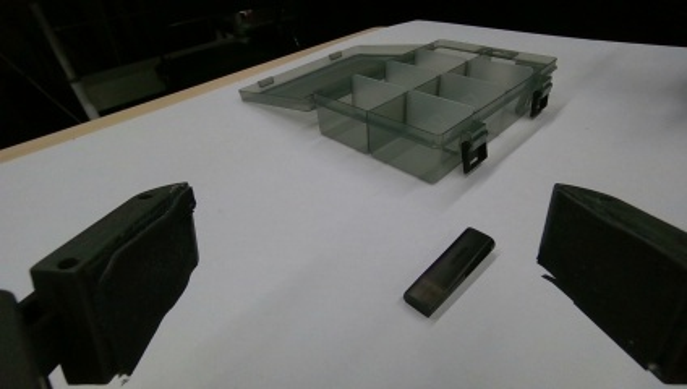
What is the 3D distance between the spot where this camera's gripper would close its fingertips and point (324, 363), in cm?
8.7

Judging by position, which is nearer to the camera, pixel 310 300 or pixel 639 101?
pixel 310 300

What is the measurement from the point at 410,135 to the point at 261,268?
0.130m

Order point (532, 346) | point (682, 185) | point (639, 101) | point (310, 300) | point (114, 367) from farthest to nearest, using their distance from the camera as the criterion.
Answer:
point (639, 101) → point (682, 185) → point (310, 300) → point (532, 346) → point (114, 367)

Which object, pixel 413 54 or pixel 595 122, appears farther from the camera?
pixel 413 54

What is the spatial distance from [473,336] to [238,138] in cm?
25.9

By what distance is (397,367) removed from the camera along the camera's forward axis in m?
0.152

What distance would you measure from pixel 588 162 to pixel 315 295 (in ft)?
0.747

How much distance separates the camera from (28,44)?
1.290m

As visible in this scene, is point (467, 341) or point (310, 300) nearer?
point (467, 341)

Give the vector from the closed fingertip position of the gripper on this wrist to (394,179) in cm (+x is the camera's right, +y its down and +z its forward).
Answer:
(2.8, -1.3, 15.1)

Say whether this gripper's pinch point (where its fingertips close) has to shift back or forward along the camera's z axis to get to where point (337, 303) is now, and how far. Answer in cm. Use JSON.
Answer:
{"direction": "forward", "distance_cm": 6.8}

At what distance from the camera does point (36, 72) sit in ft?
4.441

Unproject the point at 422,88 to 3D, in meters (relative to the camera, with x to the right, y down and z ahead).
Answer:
(0.067, -0.090, 0.299)

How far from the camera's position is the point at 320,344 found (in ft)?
0.535

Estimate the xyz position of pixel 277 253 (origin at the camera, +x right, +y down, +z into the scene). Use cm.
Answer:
(-3.9, 3.5, 21.0)

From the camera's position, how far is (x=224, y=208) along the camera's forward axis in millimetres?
247

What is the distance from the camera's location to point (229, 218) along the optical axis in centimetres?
23.9

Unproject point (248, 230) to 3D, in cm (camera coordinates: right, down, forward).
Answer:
(-6.1, 2.3, 22.7)

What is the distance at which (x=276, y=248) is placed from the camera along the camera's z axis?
0.213 meters

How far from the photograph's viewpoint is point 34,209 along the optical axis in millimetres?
259

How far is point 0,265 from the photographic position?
0.216 meters

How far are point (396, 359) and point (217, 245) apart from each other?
126mm

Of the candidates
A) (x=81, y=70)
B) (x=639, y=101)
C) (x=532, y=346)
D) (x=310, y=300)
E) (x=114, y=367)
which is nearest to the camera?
(x=114, y=367)

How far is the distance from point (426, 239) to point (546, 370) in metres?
0.087

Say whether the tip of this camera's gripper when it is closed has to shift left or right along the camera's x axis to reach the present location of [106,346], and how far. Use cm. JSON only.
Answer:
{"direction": "left", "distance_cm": 5.1}

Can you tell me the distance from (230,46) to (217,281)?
1508 mm
